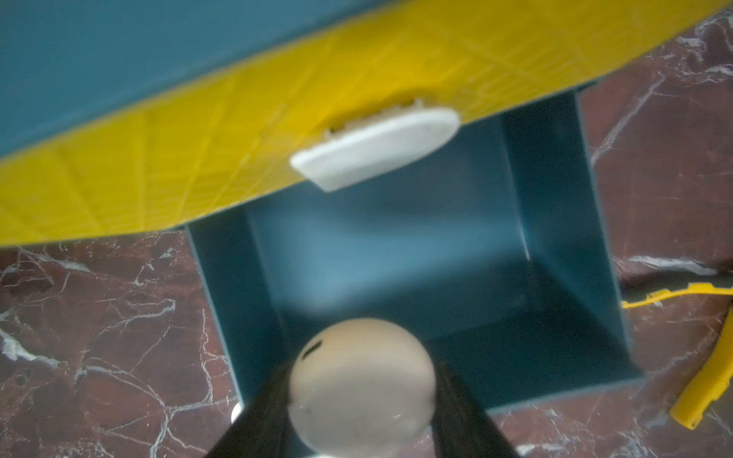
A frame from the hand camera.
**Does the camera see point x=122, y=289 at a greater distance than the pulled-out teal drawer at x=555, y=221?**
yes

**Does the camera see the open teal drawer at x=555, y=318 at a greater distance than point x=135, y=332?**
no

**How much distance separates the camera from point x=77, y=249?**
27.1 centimetres

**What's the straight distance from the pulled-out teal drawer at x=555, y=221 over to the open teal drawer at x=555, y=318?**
6.0 centimetres

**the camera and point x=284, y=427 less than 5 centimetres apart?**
no

